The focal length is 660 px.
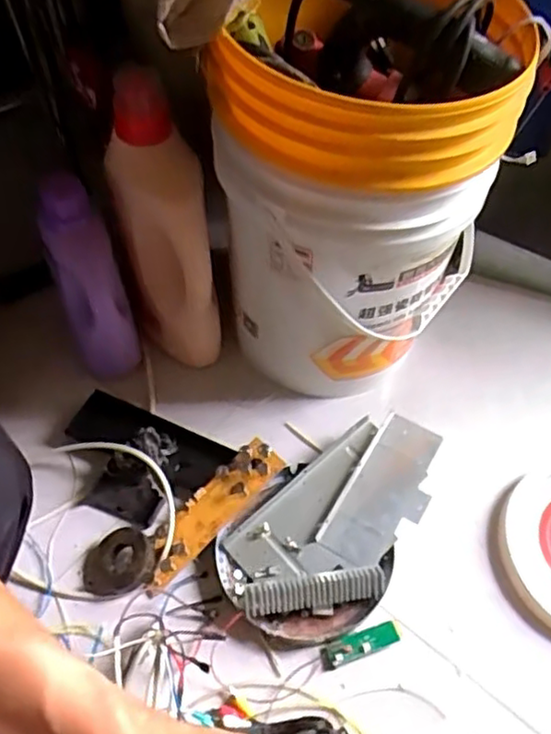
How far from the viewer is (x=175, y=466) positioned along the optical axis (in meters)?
0.822

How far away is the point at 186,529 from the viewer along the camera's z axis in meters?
0.768

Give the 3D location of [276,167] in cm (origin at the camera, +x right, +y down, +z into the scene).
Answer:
(0.2, -18.2, 60.2)

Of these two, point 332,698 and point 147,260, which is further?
point 147,260

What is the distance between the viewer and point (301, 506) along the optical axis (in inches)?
31.05

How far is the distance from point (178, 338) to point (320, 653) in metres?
0.404

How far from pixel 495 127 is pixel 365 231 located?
14.7 centimetres

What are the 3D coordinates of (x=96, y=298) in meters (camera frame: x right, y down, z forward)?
(-0.209, -0.080, 0.791)

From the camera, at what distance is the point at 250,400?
90.6 cm

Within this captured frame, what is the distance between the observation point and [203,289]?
78.3cm

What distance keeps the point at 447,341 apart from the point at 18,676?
0.789 m

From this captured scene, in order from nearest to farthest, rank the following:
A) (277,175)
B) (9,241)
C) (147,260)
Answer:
(277,175), (147,260), (9,241)

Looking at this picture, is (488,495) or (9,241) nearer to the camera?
(488,495)

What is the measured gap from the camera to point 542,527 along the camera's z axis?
786 mm

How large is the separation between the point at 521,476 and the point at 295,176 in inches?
19.14

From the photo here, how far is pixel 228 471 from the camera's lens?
2.589 feet

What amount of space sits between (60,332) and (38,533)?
0.315m

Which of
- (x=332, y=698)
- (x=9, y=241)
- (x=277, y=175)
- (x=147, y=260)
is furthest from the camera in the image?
(x=9, y=241)

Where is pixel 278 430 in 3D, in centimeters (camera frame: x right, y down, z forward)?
(0.5, 8.3, 87.1)

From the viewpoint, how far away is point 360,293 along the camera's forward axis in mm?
713

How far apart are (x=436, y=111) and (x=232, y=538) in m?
0.506

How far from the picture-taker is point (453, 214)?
0.646 m

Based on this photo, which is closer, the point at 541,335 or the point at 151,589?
the point at 151,589
